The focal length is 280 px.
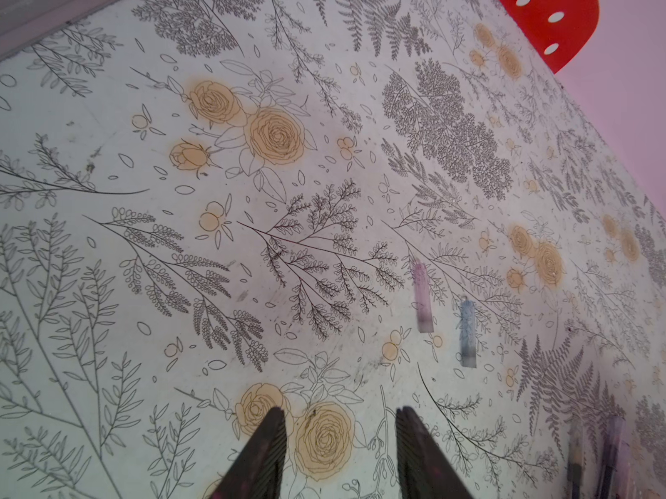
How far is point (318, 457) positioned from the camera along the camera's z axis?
0.517 feet

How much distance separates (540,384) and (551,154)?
243mm

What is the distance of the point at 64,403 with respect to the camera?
0.13m

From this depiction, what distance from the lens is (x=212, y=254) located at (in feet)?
0.54

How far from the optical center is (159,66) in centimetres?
17.9

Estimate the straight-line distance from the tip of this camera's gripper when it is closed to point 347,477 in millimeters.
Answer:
99

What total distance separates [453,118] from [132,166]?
262mm

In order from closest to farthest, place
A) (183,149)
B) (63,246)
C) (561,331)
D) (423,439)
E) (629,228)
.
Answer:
(423,439), (63,246), (183,149), (561,331), (629,228)

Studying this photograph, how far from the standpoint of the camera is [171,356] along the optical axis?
5.75 inches

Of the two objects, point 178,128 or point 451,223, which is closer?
point 178,128

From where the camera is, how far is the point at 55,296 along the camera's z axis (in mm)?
136

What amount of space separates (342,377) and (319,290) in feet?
0.17

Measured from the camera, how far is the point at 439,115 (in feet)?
0.86

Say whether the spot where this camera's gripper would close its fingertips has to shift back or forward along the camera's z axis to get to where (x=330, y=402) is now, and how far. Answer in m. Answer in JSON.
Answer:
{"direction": "forward", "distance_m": 0.074}

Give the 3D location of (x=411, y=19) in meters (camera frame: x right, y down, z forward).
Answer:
(0.078, -0.210, 0.278)

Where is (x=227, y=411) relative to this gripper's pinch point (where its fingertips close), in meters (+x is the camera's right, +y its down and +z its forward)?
(-0.060, 0.027, 0.055)

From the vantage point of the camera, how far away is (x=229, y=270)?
166mm

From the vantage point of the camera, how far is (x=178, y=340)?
14.9 cm

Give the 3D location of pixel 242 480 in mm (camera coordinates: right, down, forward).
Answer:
(-20, 49, 63)

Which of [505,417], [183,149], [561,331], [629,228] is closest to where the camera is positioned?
[183,149]

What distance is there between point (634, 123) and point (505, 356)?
15.25 inches

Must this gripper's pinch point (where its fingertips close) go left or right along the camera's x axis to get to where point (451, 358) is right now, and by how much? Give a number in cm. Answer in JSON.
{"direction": "right", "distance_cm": 8.6}

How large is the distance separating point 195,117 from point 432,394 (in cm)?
23.3

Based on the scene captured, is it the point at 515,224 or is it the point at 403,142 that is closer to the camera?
the point at 403,142

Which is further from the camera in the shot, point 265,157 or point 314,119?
point 314,119

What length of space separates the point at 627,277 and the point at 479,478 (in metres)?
0.31

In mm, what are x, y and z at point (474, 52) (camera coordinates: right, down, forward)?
(156, -202, 306)
